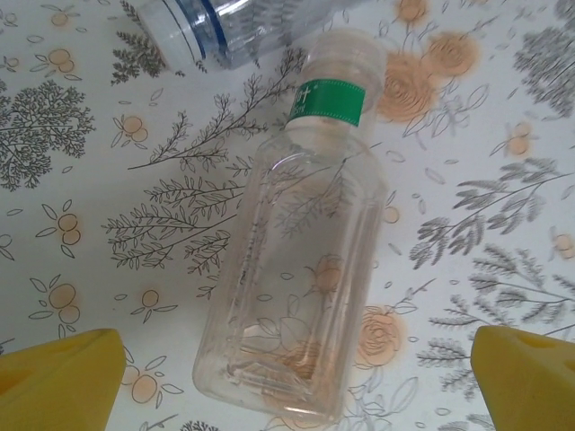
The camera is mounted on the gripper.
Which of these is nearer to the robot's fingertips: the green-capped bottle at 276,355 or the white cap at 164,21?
The green-capped bottle
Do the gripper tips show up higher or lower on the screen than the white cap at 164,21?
Lower
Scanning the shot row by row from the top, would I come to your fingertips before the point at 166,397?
Yes
